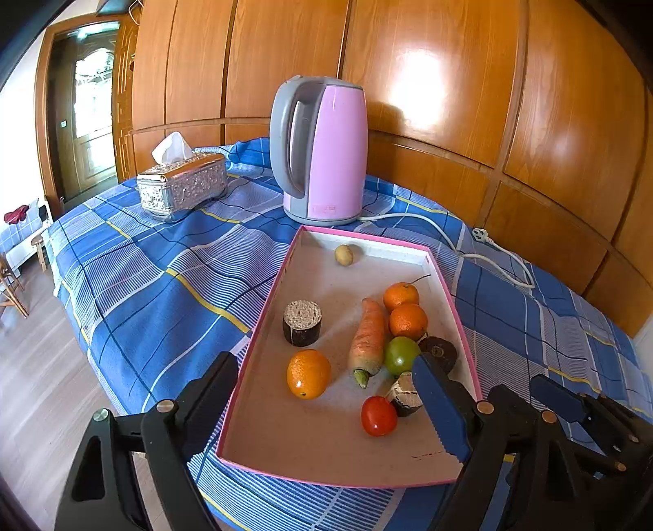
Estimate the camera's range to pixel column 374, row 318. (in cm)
22.6 centimetres
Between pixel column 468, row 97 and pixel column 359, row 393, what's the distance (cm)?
55.0 centimetres
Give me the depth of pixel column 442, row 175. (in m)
0.455 metres
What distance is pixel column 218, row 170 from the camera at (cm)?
44.4 centimetres
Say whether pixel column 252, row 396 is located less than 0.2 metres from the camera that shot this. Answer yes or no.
yes
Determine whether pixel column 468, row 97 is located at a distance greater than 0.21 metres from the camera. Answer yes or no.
yes
